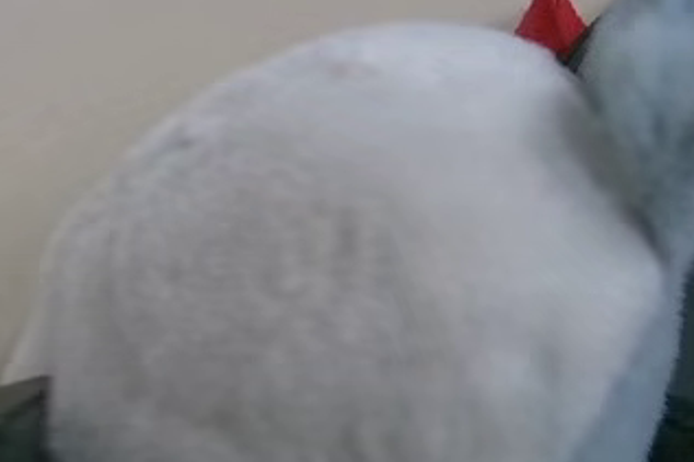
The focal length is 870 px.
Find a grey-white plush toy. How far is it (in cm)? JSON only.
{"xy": [338, 375], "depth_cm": 7.1}
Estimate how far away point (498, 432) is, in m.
0.067
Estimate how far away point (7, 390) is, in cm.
8.9
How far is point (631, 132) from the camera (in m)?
0.074
